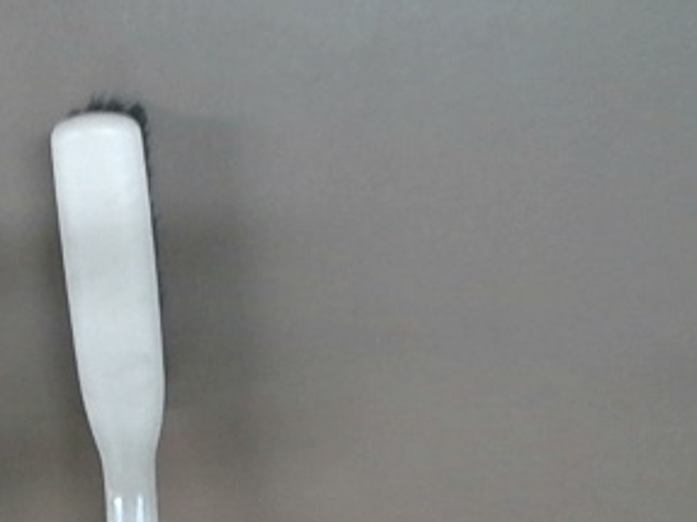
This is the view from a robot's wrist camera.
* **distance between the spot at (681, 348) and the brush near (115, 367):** 10.7 in.
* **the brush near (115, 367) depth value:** 15.5 in.
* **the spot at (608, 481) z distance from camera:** 19.1 in.
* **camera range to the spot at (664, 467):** 19.2 in.
